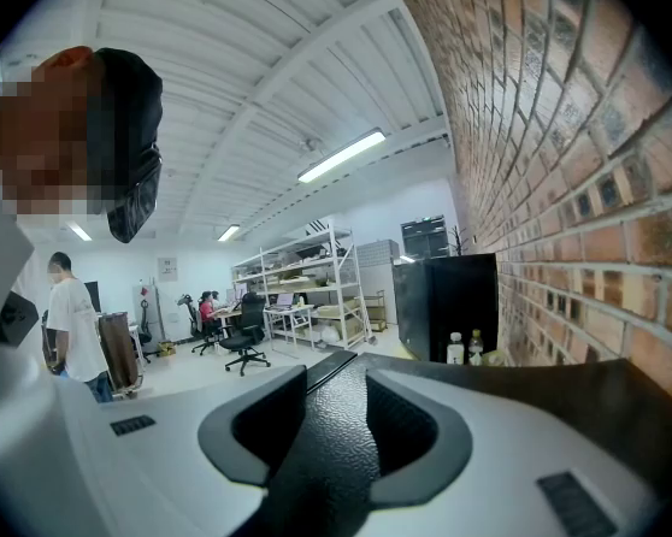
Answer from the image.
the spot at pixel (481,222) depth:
1.2 metres
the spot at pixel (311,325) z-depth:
3.1 metres
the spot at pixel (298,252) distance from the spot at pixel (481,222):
3.2 metres
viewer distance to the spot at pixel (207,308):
3.2 metres
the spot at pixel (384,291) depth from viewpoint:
3.7 metres
